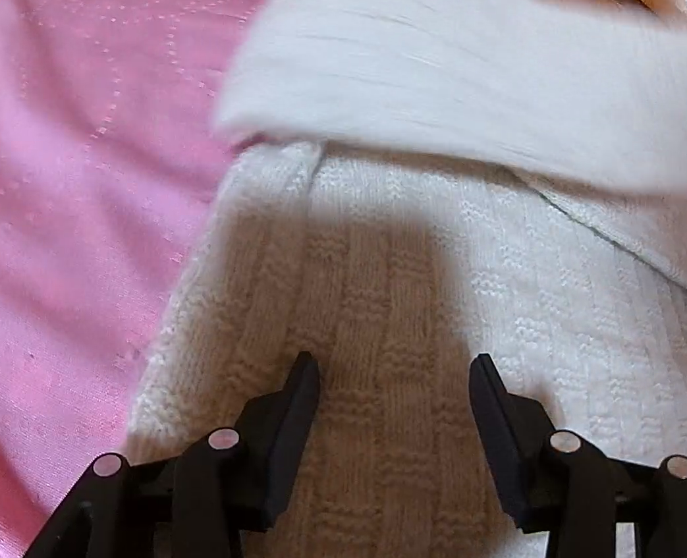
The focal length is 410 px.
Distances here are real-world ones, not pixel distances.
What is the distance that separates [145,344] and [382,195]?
113 mm

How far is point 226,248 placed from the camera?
0.134 m

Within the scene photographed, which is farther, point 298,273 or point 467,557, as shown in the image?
point 298,273

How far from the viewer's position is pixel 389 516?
0.105 m

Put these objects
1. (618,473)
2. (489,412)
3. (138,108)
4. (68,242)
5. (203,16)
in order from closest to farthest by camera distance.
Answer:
(618,473)
(489,412)
(68,242)
(138,108)
(203,16)

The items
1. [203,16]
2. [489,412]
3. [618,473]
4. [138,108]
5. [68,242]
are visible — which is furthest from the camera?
[203,16]

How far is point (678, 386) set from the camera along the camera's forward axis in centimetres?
16.7

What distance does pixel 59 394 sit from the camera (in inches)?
3.66

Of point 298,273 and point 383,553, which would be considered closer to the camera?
point 383,553

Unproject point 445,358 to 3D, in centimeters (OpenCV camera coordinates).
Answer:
(3.6, 2.8, 13.9)

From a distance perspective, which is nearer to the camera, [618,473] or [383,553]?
[618,473]

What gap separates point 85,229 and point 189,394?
0.069m

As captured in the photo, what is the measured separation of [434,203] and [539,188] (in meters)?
0.073

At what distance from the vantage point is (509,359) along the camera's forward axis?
0.480 ft

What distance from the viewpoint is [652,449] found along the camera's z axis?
0.464 feet

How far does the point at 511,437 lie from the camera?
7.9 centimetres

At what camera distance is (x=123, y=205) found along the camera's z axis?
0.427ft

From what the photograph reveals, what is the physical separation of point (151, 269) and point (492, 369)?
10.9 cm

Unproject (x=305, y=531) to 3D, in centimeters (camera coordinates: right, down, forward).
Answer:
(-1.3, 7.0, 9.7)

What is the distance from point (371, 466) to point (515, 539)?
5.7 centimetres

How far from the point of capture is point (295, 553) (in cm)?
9.3

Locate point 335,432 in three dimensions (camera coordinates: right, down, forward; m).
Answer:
(-0.003, 0.046, 0.117)

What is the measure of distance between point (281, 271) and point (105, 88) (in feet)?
0.425
